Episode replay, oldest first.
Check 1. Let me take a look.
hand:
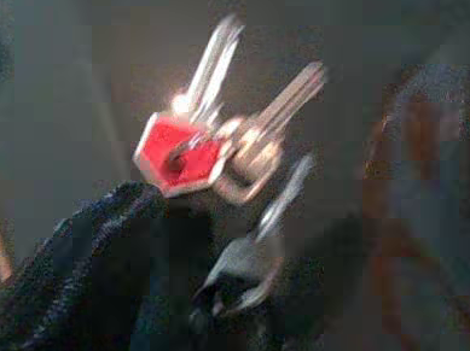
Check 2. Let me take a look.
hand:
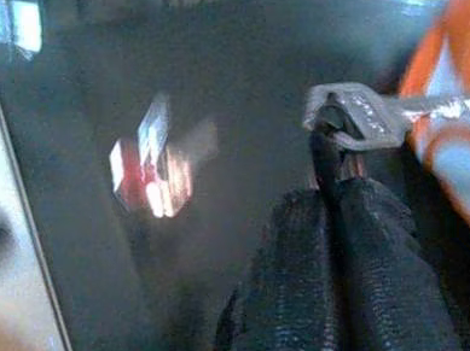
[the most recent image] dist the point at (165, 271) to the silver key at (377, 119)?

About 142 millimetres

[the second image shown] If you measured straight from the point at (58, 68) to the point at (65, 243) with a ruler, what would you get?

About 89 millimetres

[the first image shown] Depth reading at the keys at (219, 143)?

About 122 millimetres

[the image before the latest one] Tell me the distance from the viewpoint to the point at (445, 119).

About 133 millimetres

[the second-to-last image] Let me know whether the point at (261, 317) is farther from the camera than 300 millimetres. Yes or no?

No

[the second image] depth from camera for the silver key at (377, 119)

About 102 millimetres

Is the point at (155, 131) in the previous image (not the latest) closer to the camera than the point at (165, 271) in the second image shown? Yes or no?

Yes

